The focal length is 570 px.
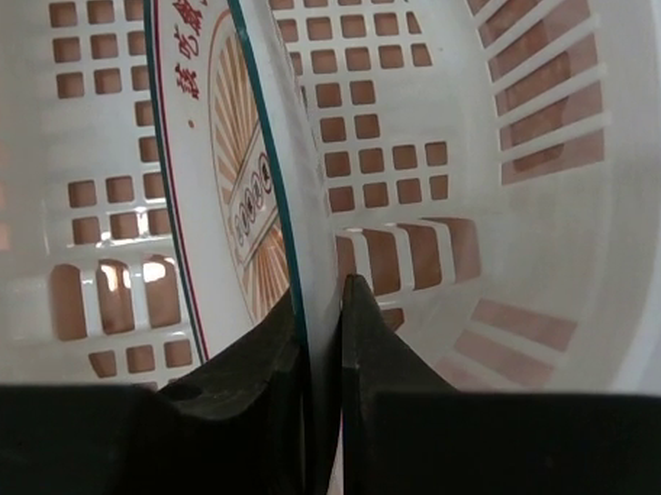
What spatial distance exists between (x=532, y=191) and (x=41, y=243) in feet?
0.910

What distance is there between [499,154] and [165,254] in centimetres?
20.5

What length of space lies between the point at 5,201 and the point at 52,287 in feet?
0.194

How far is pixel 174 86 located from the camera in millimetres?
236

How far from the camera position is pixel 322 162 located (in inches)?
13.84

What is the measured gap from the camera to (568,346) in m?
0.241

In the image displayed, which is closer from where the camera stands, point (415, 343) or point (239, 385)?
point (239, 385)

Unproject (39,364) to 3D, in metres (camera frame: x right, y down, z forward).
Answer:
(-0.157, 0.063, 0.317)

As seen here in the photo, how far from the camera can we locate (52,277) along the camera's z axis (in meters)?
0.302

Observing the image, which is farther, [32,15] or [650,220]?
[32,15]

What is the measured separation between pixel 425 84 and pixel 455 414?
35.0 centimetres

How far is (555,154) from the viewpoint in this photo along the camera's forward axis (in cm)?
28.3

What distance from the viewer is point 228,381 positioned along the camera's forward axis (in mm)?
81

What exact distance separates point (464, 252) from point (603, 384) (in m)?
0.121

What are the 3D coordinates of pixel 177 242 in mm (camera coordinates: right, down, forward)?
(-70, -3, 265)

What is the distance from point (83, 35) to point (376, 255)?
219mm

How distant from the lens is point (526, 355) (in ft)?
0.867

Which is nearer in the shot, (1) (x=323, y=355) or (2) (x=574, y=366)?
(1) (x=323, y=355)

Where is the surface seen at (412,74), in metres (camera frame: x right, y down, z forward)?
(0.053, -0.112, 0.359)

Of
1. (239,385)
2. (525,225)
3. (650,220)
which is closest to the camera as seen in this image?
(239,385)

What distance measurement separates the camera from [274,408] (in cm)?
6.7

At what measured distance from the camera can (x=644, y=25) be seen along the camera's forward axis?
0.217 meters

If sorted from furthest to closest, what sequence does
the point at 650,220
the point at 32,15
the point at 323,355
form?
the point at 32,15 → the point at 650,220 → the point at 323,355
